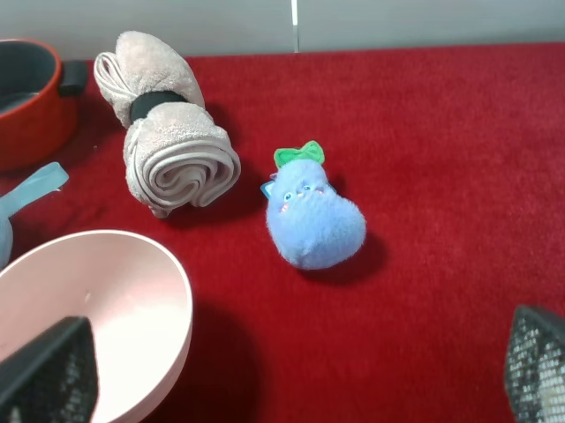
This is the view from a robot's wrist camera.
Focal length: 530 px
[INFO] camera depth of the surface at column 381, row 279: 43.7 cm.
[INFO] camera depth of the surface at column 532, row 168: 50.7 cm.
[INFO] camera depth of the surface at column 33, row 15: 65.7 cm.
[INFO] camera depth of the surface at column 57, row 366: 9.7 cm.
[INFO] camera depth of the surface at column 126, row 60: 50.0 cm.
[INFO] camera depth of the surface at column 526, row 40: 67.4 cm.
